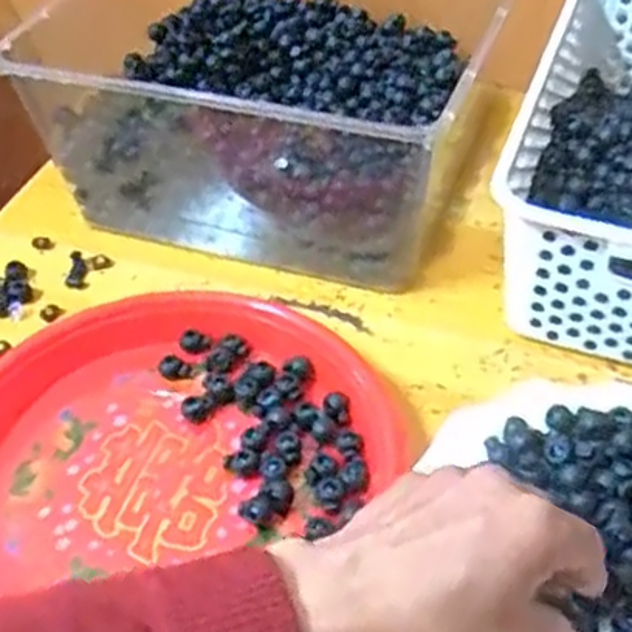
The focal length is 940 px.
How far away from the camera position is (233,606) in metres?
0.33

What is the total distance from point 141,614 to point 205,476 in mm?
192

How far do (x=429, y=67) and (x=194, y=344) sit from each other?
30.0cm

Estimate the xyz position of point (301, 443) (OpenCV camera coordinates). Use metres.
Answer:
(-0.008, 0.071, 0.522)

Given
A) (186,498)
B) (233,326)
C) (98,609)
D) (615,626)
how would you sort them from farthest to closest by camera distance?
(233,326), (186,498), (615,626), (98,609)

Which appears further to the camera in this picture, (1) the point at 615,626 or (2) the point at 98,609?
(1) the point at 615,626

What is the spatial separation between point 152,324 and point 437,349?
0.587 feet

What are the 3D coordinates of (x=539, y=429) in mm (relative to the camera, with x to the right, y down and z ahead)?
(118, 60, 503)

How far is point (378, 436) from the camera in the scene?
1.733 feet

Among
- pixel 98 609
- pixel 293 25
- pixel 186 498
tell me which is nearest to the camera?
pixel 98 609

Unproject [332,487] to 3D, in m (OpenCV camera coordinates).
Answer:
(0.009, 0.091, 0.503)

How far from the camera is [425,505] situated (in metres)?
0.39

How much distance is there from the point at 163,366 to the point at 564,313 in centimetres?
24.0

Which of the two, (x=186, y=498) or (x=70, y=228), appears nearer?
(x=186, y=498)

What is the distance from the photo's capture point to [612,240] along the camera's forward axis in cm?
49.9

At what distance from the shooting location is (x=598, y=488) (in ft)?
1.56

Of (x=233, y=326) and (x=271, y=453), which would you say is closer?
(x=271, y=453)

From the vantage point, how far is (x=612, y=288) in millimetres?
520

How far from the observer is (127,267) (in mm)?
651

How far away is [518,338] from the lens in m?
0.58

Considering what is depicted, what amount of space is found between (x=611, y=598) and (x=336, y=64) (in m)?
0.46

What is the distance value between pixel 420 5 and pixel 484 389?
35.3 cm

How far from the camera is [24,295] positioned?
633 mm
